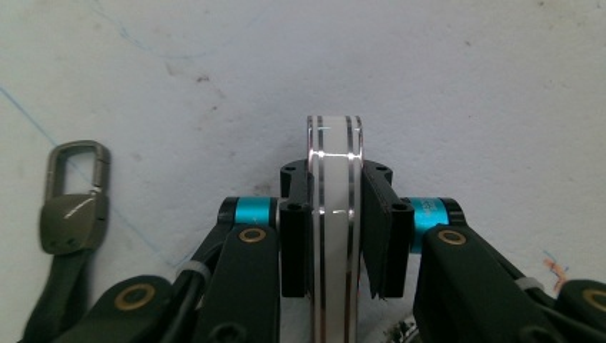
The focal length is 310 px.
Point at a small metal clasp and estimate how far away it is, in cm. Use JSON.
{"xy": [75, 212], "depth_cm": 11.0}
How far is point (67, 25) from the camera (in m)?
0.14
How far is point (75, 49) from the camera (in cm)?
13.7
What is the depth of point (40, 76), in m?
0.13
